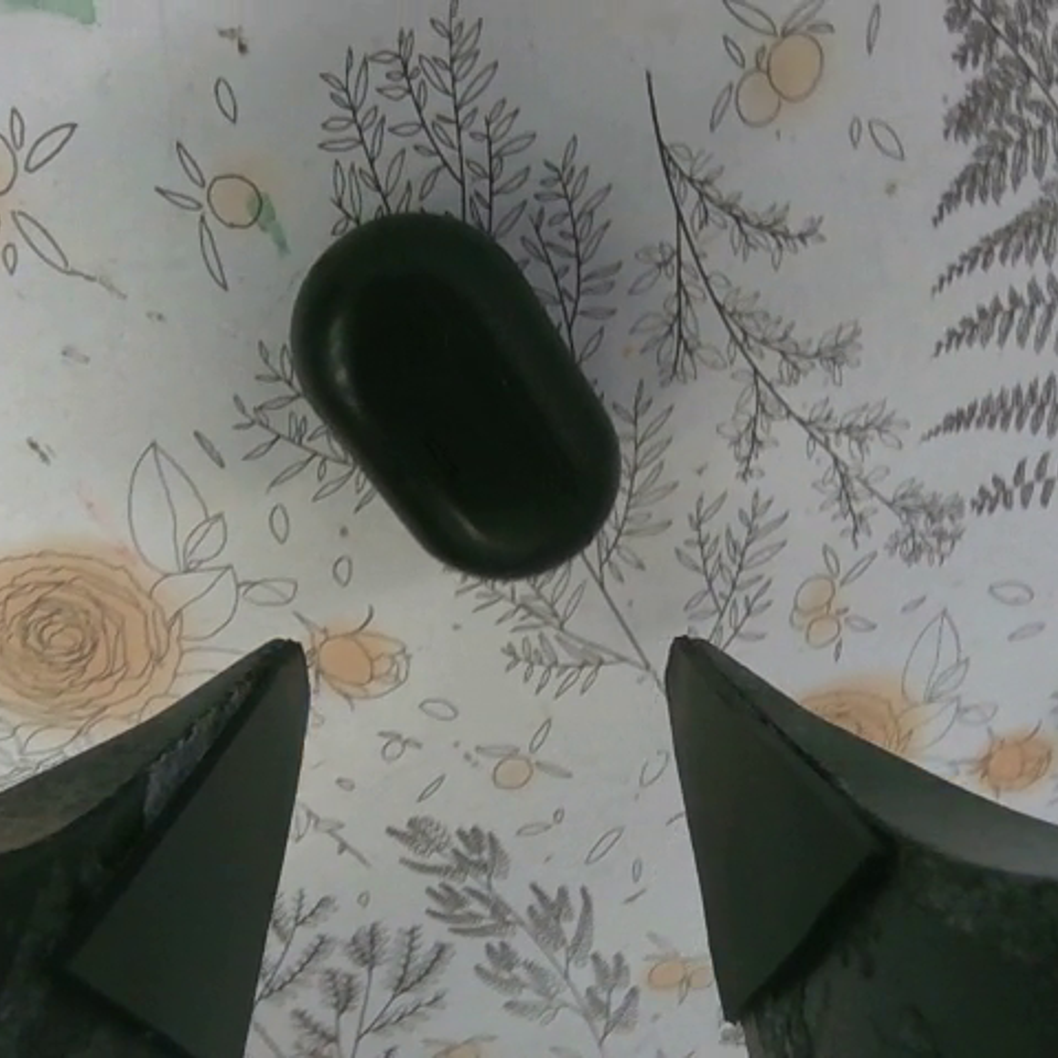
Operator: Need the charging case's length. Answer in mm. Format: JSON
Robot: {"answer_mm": 64}
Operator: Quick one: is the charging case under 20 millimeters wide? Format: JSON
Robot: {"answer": false}
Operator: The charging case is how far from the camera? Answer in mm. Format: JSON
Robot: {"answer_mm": 148}
